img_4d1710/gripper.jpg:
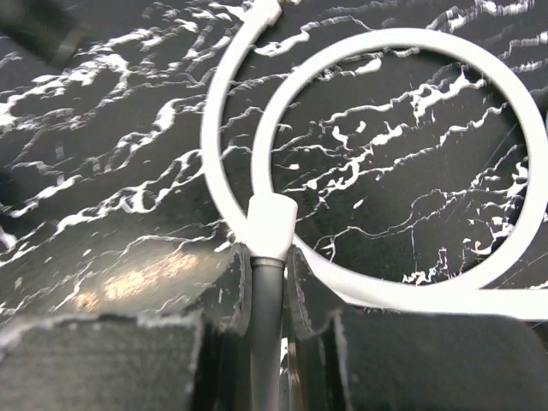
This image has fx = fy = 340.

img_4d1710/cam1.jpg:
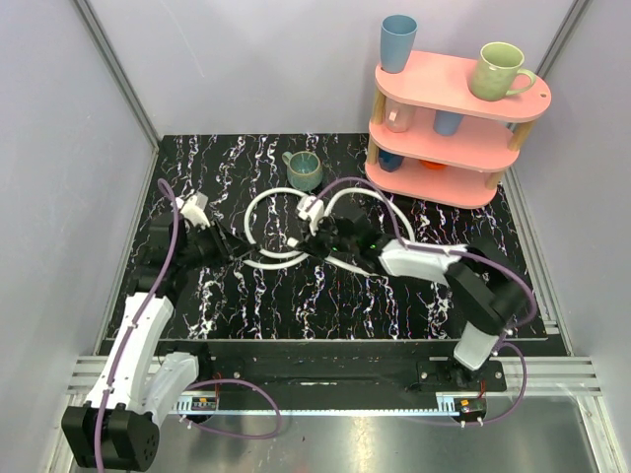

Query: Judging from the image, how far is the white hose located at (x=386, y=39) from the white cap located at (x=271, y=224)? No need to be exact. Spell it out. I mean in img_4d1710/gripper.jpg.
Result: Twenty-five centimetres.
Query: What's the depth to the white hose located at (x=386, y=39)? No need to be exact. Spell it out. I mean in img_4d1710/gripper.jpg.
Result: Thirty centimetres.
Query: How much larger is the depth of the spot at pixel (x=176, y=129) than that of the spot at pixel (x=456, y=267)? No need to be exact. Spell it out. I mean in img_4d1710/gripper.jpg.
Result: Four centimetres.
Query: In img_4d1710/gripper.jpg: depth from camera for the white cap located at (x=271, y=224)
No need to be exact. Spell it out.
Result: Fourteen centimetres.
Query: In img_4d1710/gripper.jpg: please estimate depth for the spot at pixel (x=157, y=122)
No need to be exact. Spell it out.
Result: Twenty-nine centimetres.
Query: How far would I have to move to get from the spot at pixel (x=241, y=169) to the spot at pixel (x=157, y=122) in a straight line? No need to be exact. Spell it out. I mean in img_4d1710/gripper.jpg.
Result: Nine centimetres.
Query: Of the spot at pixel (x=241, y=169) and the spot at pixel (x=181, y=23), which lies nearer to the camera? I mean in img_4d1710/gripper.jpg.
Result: The spot at pixel (x=241, y=169).
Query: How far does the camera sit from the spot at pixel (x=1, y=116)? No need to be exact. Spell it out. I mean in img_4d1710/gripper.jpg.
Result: Thirty centimetres.
